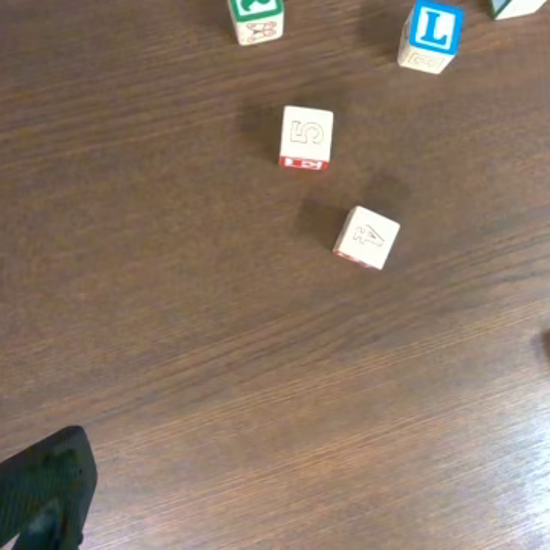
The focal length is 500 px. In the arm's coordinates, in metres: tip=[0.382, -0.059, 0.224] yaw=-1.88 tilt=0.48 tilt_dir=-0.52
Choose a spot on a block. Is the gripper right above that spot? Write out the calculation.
Block: at (433, 28)
Where the gripper would land: (299, 332)
Error right in the picture ≈ 0.080 m
Error up in the picture ≈ 0.191 m
Picture right, in the arm's axes = (cos(yaw), sin(yaw)) = (cos(-1.88), sin(-1.88)) = (-0.304, -0.953)
Picture up, in the arm's axes = (-sin(yaw), cos(yaw)) = (0.953, -0.304)
Move = error right × picture right + error up × picture up = 0.080 × (-0.304, -0.953) + 0.191 × (0.953, -0.304) = (0.158, -0.134) m
Goal = tip + move = (0.382, -0.059) + (0.158, -0.134) = (0.540, -0.193) m
Length of the move = √(0.158² + (-0.134)²) = 0.207 m
Lined up (within 0.02 m)? 0.207 ≥ 0.02, so no
